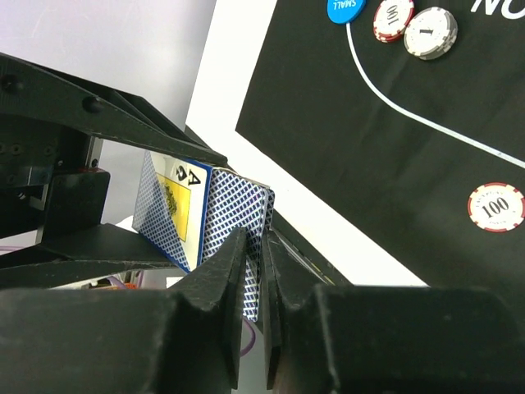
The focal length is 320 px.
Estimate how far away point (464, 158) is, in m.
0.28
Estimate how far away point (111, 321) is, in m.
0.03
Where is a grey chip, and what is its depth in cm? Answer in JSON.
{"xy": [431, 33], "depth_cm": 27.9}
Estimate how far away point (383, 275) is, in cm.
33.7
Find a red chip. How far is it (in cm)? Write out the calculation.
Location: (394, 18)
Edge pixels: (373, 21), (409, 21)
Size in pixels = 409 - 373 = 36 px
Physical size: about 3.7 cm
Distance from the camera = focal length * physical size / size in pixels = 320 * 3.7 / 36 = 32.9 cm
